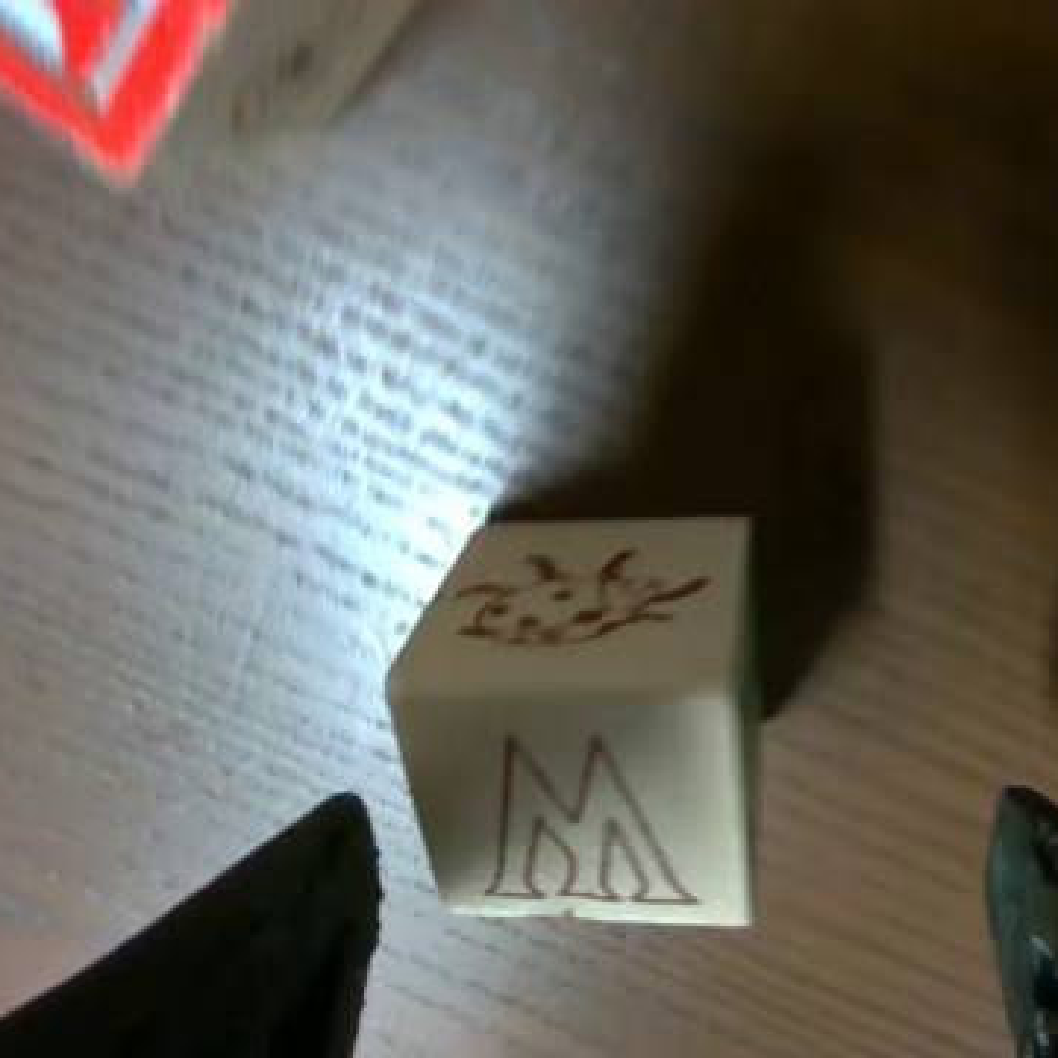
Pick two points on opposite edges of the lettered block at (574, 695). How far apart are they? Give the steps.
Actual span ≈ 3.9 cm
Edges: (574, 524), (574, 915)
Apparent span = 915 − 524 = 391 px
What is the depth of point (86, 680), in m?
0.128
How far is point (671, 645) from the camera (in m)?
0.084
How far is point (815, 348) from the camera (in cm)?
9.5
